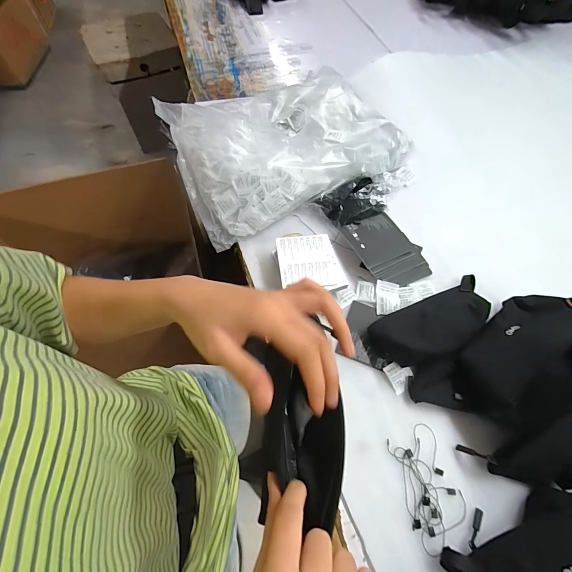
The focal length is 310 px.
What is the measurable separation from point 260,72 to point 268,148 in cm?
43.8

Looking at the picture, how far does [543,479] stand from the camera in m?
0.40

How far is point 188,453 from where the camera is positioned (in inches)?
14.64

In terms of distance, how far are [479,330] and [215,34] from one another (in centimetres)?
115.5

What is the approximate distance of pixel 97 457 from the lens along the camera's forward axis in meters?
0.22

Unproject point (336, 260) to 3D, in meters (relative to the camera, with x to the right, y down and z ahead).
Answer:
(0.086, -0.043, 0.521)

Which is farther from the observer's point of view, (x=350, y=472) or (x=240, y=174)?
(x=240, y=174)

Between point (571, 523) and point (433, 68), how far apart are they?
3.537 feet

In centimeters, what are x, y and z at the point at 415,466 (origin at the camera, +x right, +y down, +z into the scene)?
(17.3, 24.3, 41.1)

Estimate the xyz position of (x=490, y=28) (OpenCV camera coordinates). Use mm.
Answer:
(724, -915, 1086)

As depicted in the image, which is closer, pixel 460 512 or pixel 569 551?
pixel 569 551

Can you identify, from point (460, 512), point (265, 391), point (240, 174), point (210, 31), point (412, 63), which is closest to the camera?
point (265, 391)

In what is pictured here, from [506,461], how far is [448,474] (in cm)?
7.1

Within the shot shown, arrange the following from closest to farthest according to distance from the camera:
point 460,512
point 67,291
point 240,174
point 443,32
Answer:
point 67,291, point 460,512, point 240,174, point 443,32

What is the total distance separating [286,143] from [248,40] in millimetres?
665

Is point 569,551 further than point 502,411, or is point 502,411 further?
point 502,411

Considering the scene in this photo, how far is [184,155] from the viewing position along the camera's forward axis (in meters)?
0.62

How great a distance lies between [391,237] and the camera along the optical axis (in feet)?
1.81

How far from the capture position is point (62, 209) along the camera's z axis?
97.5 centimetres

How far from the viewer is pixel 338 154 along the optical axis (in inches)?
23.88

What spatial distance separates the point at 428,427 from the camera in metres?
0.43

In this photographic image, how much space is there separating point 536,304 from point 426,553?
0.37 meters

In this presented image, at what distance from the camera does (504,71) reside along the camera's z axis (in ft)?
3.19
